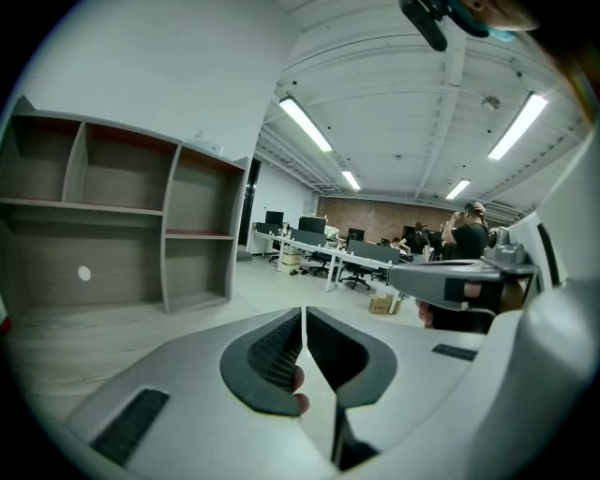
Which object, the surface at (336,192) or the surface at (426,194), has more distance to the camera?
Answer: The farther one is the surface at (336,192).
Compare the depth of the surface at (271,273) and the surface at (277,200); which is closer to the camera?
Answer: It's the surface at (271,273).
What's the range from the camera to the surface at (420,216)? (in m)
Answer: Roughly 3.73 metres.
Work out how far the surface at (206,214) is from the camera's viewpoint. (in m)
Answer: It's about 0.52 metres away.
At what distance from the camera does the surface at (396,224) appear? (in m)
Answer: 4.12 metres or so.
how far the surface at (426,194) from the surface at (336,192)
(in m)
Answer: 3.00 metres or so.
